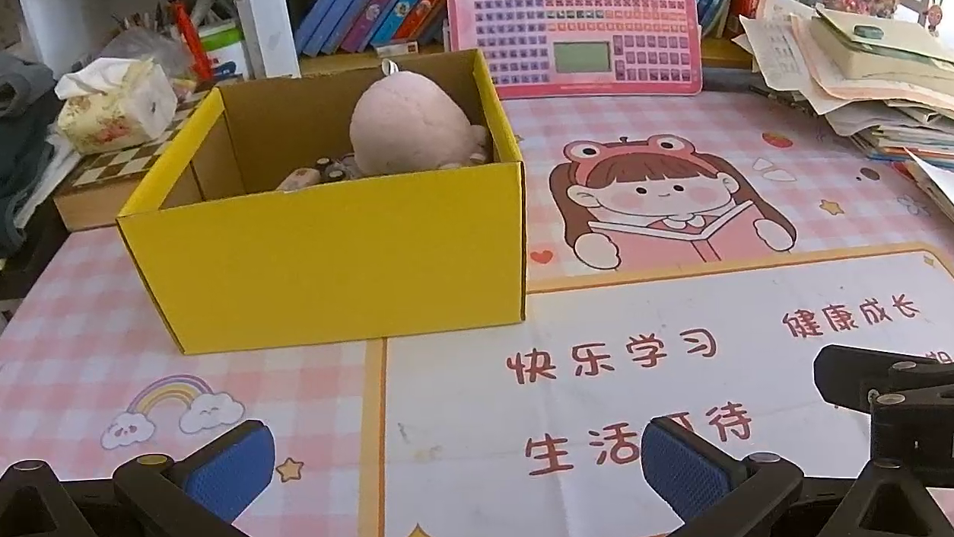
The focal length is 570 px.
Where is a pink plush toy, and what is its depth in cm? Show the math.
Pixel: (399, 123)
Opposite edges: (351, 121), (463, 110)
Size in the image = √((463 − 351)² + (121 − 110)²) = 113 px
Actual size ≈ 8.4 cm
Distance from the camera = focal length × actual size ÷ size in the image = 570 × 8.4 ÷ 113 = 42.4 cm
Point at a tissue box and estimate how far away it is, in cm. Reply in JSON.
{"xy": [112, 103], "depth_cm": 50.9}
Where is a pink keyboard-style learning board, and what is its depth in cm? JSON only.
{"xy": [570, 14], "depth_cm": 62.9}
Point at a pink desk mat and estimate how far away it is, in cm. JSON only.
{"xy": [609, 372], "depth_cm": 33.6}
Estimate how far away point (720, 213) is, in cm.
45.8
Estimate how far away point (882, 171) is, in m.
0.51
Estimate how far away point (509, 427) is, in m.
0.31
